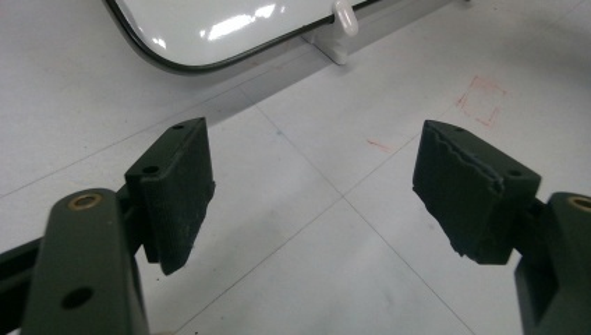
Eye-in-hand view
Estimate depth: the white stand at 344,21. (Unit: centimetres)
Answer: Approximately 18.1 centimetres
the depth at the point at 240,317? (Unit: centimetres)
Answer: Approximately 11.9 centimetres
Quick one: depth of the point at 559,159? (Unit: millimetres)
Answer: Approximately 192 millimetres
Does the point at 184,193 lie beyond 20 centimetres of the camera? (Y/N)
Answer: N
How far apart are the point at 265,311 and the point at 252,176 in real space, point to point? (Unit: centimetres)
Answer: Approximately 6.3 centimetres
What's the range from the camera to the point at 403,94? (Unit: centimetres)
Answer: Approximately 20.2 centimetres
